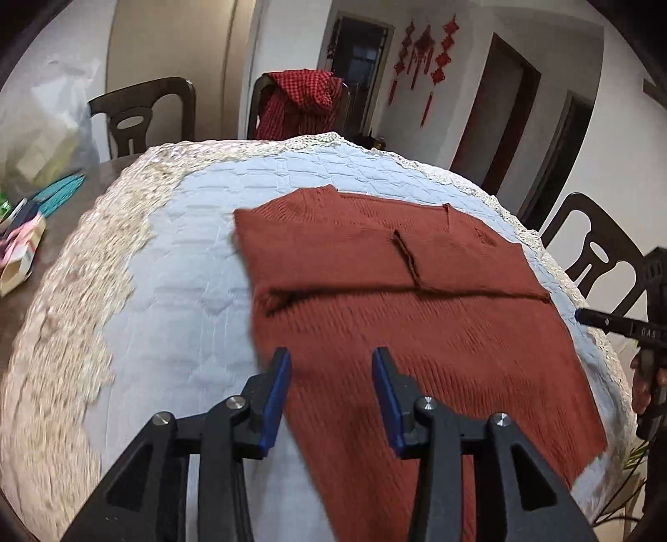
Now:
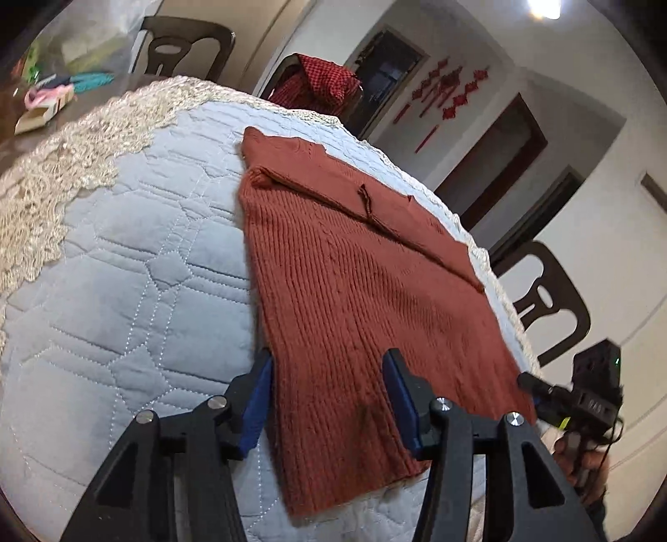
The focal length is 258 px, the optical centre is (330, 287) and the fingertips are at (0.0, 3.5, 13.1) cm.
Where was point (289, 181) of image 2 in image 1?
[309, 286]
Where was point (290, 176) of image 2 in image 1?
[308, 277]
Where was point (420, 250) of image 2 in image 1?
[480, 292]
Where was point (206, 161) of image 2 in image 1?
[201, 289]
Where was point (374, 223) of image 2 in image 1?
[425, 290]
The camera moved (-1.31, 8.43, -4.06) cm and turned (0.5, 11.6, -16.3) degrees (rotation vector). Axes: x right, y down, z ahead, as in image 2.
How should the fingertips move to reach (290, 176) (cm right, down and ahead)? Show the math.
Match in image 1: (308, 277)
Lens distortion: too large to triangulate
Estimated depth ≈ 21.8 cm
Right of the camera ≈ -3.6 cm
Down from the camera ≈ -10.1 cm
Offset = (right, down, depth) - fingertips = (-3.6, -10.1, 21.8) - (0.0, 3.5, 13.1) = (-3.6, -13.6, 8.7) cm
Between the fingers? no
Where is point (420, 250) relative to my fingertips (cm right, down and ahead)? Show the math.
Match in image 1: (480, 292)
Lens distortion: too large to triangulate
Estimated depth ≈ 28.1 cm
Right of the camera ≈ 10.3 cm
Down from the camera ≈ -4.2 cm
Offset = (right, down, depth) - fingertips = (10.3, -4.2, 28.1) - (0.0, 3.5, 13.1) = (10.3, -7.7, 15.0) cm
Between the fingers? no
